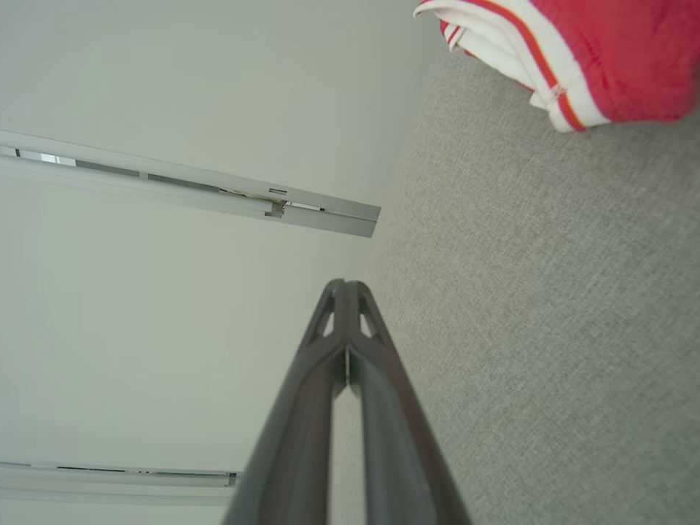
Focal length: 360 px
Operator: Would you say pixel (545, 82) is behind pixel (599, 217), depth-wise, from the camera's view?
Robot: no
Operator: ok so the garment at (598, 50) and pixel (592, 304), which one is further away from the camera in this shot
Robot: pixel (592, 304)
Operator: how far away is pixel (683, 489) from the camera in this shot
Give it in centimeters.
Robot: roughly 11.1 centimeters
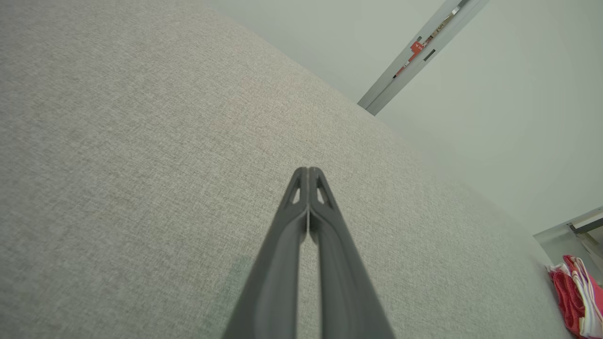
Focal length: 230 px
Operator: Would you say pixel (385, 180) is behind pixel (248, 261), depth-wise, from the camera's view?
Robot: yes
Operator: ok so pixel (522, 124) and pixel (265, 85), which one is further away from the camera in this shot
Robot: pixel (522, 124)
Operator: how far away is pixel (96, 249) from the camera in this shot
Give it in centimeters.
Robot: roughly 11.3 centimeters
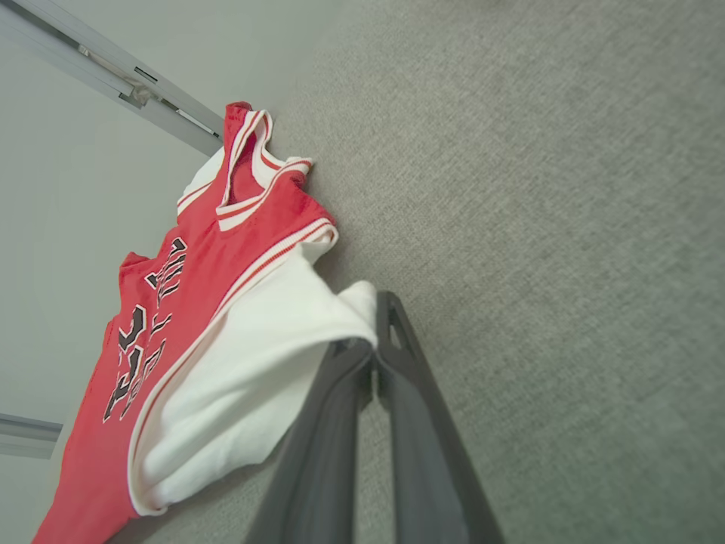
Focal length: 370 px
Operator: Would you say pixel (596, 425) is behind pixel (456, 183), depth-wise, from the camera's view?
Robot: no
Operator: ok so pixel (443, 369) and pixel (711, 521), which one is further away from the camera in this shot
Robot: pixel (443, 369)
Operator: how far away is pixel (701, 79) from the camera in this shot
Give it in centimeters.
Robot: roughly 9.0 centimeters
